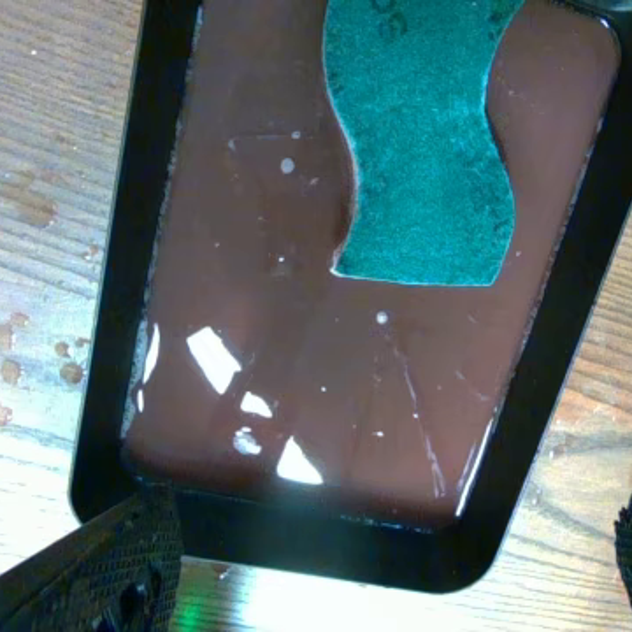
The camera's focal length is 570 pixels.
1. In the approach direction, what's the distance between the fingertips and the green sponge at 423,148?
6.0in
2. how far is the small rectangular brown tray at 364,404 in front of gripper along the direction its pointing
6.1in
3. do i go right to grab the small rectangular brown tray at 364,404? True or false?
false
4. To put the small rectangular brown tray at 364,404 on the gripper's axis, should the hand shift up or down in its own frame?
down
